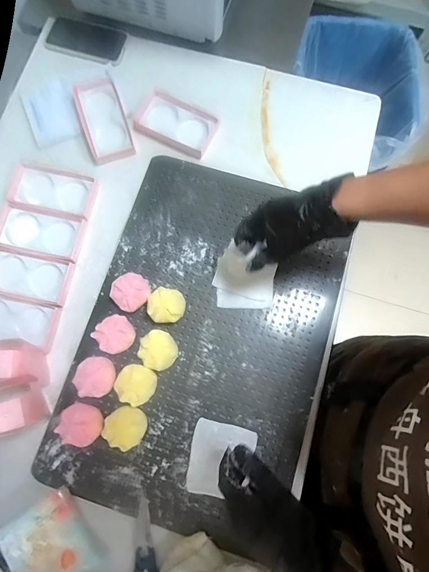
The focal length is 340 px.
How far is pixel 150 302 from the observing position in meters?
0.554

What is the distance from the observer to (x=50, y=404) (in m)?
0.565

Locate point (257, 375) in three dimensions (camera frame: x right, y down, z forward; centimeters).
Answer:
(7.1, 14.9, 57.4)

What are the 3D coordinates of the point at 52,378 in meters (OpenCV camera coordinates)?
(-0.269, 0.154, 0.571)

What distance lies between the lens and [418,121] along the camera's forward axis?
102.0 centimetres

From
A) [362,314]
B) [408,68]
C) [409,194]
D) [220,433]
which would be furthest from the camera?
[362,314]

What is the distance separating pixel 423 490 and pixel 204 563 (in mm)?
385

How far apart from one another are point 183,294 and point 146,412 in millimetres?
204

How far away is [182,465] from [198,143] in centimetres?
55.9

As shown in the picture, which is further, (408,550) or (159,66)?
(159,66)

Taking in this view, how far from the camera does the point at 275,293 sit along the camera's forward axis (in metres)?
0.606

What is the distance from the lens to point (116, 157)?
0.638 m

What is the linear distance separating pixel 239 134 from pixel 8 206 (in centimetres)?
44.2

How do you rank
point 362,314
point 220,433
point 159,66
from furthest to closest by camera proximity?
point 362,314 → point 159,66 → point 220,433

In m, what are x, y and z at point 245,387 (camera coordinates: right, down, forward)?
(0.052, 0.168, 0.571)

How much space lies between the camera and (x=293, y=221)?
0.435m

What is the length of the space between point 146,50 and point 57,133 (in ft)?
0.794

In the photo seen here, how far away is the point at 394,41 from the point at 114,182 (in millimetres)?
999

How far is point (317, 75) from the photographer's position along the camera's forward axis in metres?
1.060

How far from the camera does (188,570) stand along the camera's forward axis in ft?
1.616

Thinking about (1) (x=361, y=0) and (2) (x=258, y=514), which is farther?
(1) (x=361, y=0)

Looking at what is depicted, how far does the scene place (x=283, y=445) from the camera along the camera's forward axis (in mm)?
553
